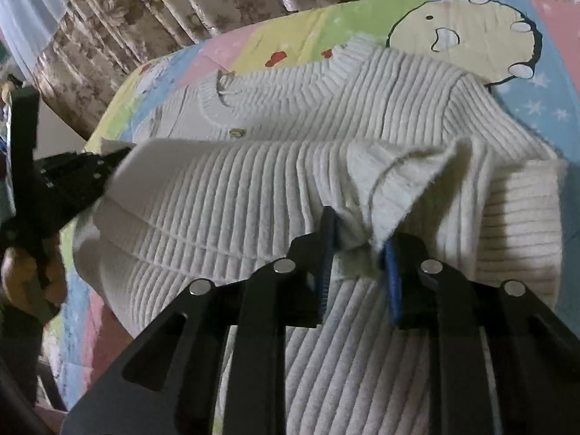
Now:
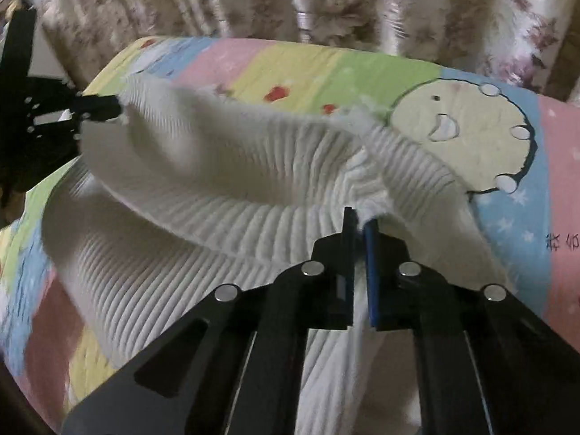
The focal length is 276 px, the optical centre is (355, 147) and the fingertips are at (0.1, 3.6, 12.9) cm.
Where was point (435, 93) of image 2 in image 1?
[427, 13]
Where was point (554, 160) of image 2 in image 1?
[563, 45]
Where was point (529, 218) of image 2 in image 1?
[556, 98]
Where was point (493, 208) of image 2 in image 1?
[516, 94]
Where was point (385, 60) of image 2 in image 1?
[371, 2]
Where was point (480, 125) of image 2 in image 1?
[479, 29]
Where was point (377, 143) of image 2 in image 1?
[380, 63]
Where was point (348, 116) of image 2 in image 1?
[347, 48]
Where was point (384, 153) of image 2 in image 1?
[389, 70]
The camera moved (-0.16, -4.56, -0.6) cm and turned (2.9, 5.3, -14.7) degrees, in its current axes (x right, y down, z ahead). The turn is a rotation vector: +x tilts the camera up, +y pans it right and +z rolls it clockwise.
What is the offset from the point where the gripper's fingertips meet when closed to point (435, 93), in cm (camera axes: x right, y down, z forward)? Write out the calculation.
In image 1: (427, 13)
Lens distortion: too large to triangulate
Depth by eye ≈ 26.1 cm
Right of the camera ≈ 7.9 cm
Down from the camera ≈ -5.4 cm
From the fingertips = (right, down, depth) - fingertips = (7.9, -5.4, 26.1) - (0.1, 3.6, 12.9) = (7.8, -9.0, 13.2) cm
Between the fingers? no
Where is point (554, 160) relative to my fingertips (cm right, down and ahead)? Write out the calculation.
In image 1: (563, 45)
Lens distortion: too large to triangulate
Depth by eye ≈ 20.3 cm
Right of the camera ≈ 18.1 cm
Down from the camera ≈ 1.1 cm
From the fingertips = (right, down, depth) - fingertips = (18.1, 1.1, 20.3) - (0.1, 3.6, 12.9) = (18.0, -2.5, 7.4) cm
Between the fingers? no
